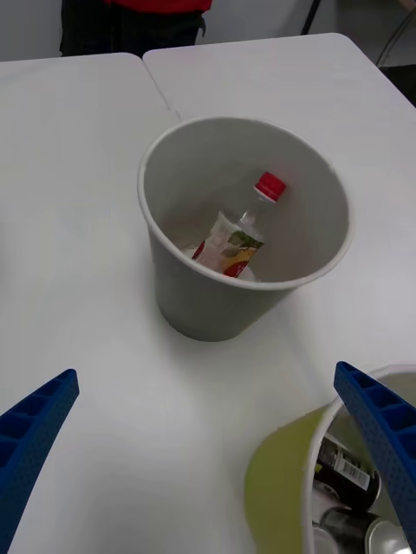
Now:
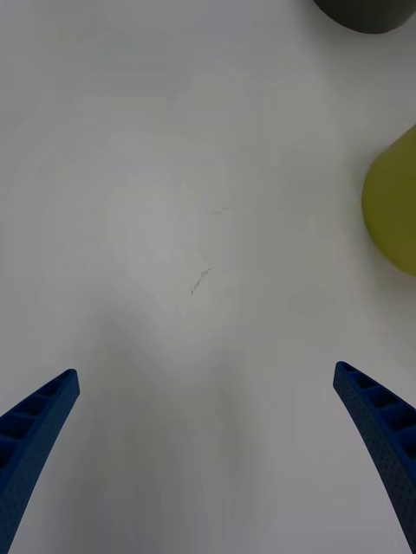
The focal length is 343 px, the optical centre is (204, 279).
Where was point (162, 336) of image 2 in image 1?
out of view
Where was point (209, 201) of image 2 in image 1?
out of view
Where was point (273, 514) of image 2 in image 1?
out of view
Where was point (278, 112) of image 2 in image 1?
[154, 447]
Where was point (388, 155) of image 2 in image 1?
[251, 476]
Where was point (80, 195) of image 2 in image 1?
out of view
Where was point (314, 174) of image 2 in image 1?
[193, 500]
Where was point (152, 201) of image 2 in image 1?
out of view
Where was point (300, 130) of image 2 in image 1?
[176, 458]
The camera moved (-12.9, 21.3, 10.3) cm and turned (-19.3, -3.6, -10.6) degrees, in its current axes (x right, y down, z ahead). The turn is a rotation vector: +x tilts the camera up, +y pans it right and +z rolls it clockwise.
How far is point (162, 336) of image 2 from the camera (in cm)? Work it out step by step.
In image 1: out of view, so can't triangulate
Depth by eye ≈ 28.9 cm
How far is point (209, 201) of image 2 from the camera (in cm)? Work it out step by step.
In image 1: out of view, so can't triangulate
Depth by eye ≈ 31.6 cm
